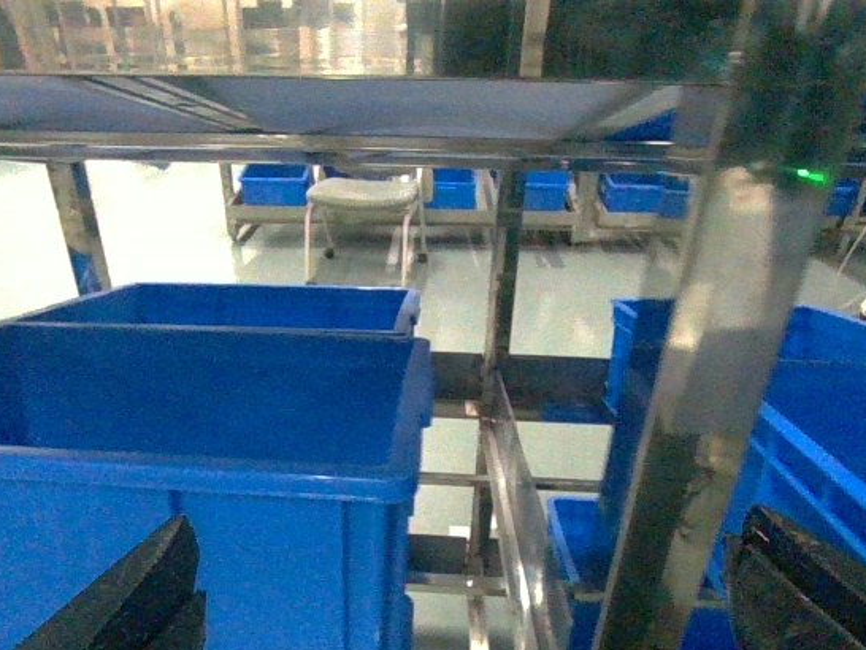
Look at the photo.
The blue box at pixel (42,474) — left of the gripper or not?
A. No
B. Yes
B. Yes
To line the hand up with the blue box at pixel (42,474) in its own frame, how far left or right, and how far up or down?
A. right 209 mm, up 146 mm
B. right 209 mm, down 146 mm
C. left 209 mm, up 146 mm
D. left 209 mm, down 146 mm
D. left 209 mm, down 146 mm
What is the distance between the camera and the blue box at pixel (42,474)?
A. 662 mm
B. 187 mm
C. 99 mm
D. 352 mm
D. 352 mm
